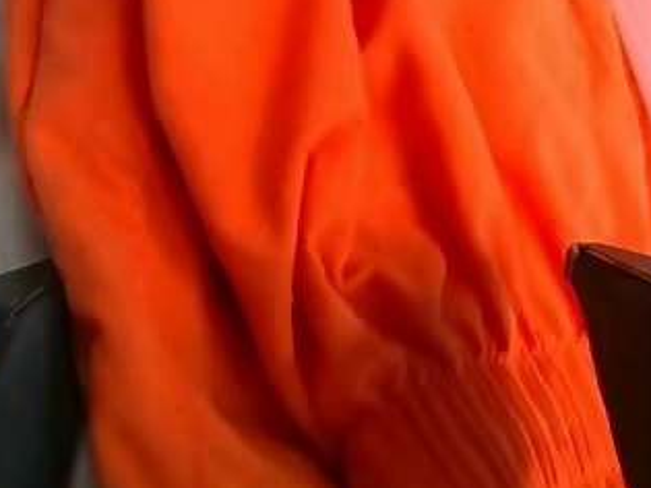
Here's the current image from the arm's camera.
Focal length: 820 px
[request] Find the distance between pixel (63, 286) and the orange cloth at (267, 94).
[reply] They're about 32 mm apart.
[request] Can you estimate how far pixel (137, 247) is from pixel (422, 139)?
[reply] 44 mm
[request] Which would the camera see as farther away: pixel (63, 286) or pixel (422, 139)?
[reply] That's pixel (422, 139).
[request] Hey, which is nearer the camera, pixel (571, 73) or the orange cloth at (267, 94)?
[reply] The orange cloth at (267, 94), it seems.
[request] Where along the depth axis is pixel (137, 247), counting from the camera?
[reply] The camera is 89 mm from pixel (137, 247).
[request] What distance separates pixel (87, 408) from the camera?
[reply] 86 mm.
